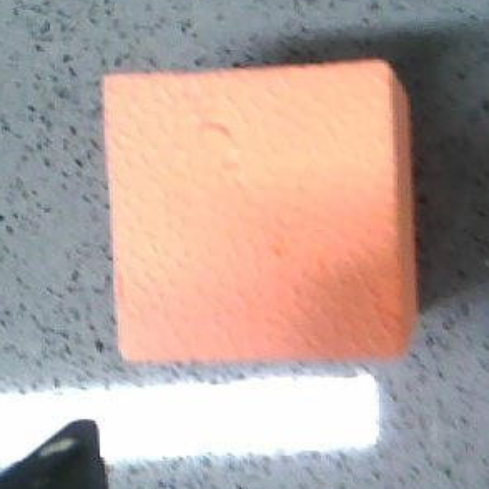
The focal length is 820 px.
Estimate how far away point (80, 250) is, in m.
0.236
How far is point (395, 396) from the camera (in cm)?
22.9
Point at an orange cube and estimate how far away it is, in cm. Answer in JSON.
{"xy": [261, 178], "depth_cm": 16.7}
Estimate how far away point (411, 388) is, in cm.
22.8
